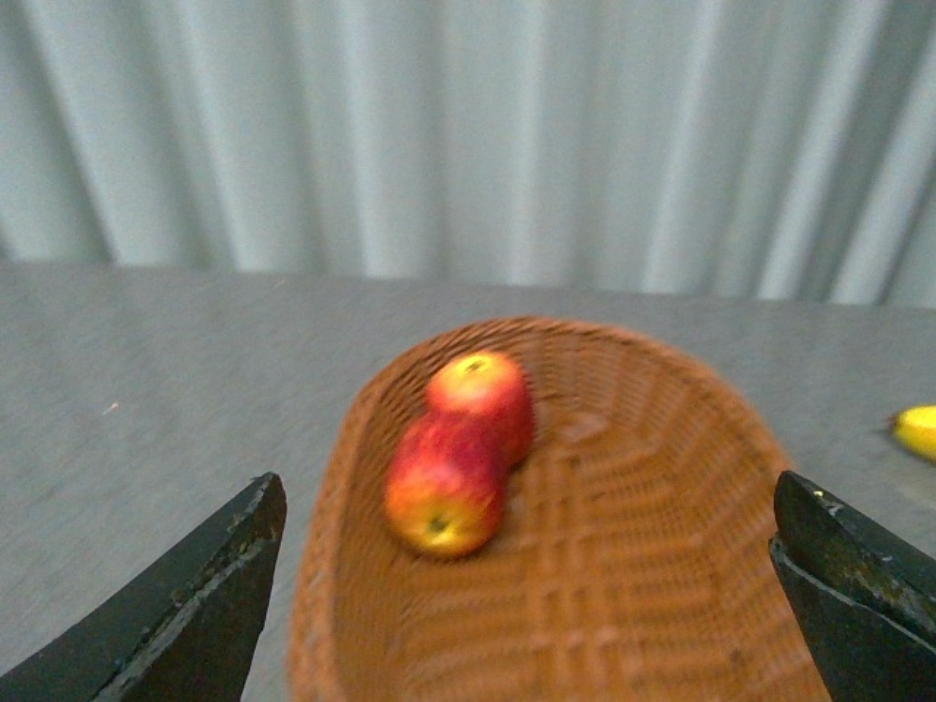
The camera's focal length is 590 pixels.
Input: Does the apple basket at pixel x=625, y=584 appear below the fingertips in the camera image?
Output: Yes.
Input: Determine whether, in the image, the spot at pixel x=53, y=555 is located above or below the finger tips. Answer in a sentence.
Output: The spot at pixel x=53, y=555 appears below the finger tips in the image.
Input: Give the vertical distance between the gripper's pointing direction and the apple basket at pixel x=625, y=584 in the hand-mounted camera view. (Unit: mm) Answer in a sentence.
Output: Move 172 millimetres down.
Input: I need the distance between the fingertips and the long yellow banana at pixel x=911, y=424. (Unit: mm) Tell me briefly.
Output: Approximately 389 millimetres.
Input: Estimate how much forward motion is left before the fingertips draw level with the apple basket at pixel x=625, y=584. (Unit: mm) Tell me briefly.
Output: The apple basket at pixel x=625, y=584: 117 millimetres.
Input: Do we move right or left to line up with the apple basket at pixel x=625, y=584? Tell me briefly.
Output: Right, that's it.
